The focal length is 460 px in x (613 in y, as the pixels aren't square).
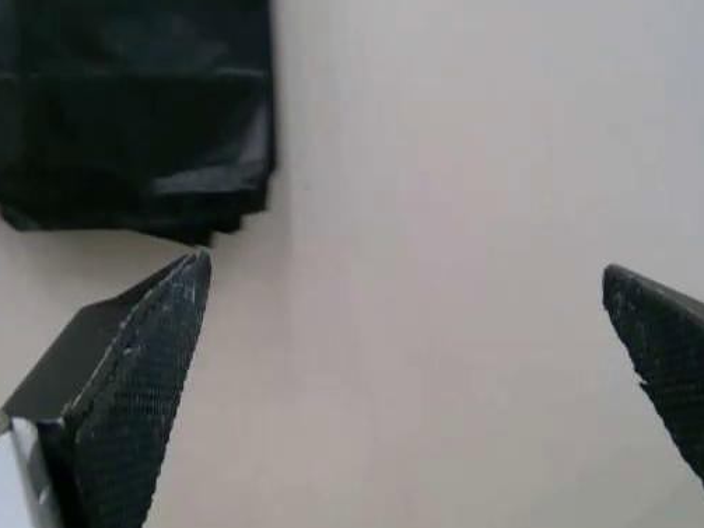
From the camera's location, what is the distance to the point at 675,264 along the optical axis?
48.3 centimetres

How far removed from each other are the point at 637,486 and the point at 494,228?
0.291 metres

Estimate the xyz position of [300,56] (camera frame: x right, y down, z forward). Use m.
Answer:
(-0.052, -0.156, 0.454)

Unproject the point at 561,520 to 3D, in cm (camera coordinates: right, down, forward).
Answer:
(24.8, 22.7, 53.6)

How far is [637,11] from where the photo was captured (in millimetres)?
442

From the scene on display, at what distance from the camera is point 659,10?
0.441 meters

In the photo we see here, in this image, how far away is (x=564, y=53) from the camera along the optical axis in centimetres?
45.0

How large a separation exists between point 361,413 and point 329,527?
0.384 feet

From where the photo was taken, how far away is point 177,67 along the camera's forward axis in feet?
1.346

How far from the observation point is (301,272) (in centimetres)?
49.3

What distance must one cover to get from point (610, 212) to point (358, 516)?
37.9cm

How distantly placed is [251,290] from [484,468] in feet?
1.012

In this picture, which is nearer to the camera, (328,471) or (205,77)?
(205,77)

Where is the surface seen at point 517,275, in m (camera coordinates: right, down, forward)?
(0.177, 0.009, 0.488)

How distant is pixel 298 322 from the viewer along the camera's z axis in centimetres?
50.2

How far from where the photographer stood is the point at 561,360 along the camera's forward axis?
1.651 feet

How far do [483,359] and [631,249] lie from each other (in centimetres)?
17.8

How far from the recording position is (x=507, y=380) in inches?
20.01

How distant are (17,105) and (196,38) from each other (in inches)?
7.00
